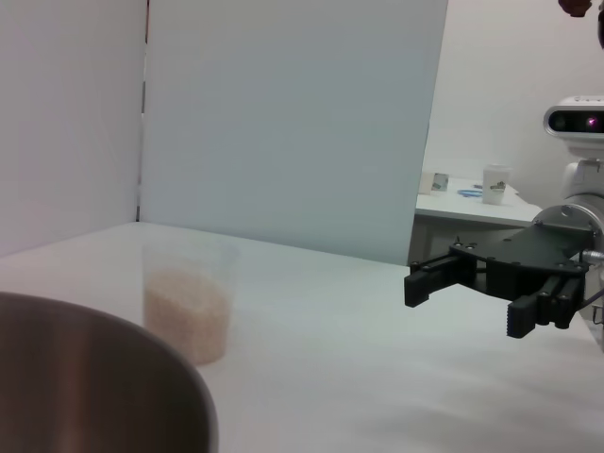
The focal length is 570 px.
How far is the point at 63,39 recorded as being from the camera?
0.649 m

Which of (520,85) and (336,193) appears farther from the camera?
(520,85)

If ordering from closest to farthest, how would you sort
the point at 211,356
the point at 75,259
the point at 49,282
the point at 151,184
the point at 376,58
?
the point at 211,356 < the point at 49,282 < the point at 75,259 < the point at 376,58 < the point at 151,184

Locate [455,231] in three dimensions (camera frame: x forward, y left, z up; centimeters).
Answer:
(161.2, -44.6, -0.8)

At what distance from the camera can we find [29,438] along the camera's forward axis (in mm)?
303

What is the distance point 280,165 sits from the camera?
2.604 ft

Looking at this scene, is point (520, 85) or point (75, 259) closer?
point (75, 259)

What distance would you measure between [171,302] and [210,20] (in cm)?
50.8

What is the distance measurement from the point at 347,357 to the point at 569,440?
162 millimetres

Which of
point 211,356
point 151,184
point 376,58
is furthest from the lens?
point 151,184

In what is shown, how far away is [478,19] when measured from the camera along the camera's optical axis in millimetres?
2243

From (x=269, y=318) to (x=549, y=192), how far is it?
202.7 centimetres

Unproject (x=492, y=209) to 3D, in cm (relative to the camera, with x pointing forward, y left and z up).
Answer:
(170.6, -58.0, 5.9)

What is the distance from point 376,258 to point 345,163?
135 mm

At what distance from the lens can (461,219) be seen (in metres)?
1.589

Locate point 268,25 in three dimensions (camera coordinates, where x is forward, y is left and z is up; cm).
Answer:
(76.6, 3.6, 27.1)

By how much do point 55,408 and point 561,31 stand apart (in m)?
2.330

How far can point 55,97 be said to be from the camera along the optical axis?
651 mm

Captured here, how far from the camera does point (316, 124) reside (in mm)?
772

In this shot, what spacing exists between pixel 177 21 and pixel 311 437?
63.5cm

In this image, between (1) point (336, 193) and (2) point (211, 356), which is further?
(1) point (336, 193)

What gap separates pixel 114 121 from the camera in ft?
2.506

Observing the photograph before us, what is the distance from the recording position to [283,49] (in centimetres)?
76.7
